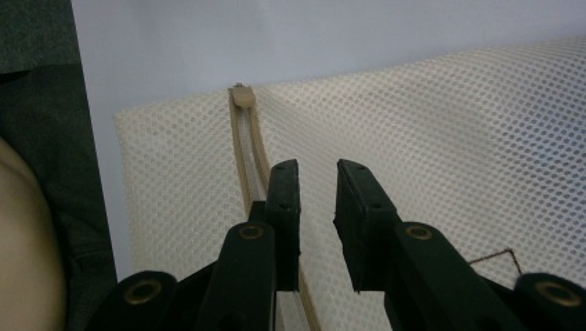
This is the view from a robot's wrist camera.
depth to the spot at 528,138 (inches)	7.0
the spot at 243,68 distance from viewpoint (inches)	7.3
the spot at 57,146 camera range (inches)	9.2
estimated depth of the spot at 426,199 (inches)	6.9
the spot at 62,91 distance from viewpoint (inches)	9.6
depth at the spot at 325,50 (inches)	7.7
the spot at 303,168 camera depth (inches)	6.6
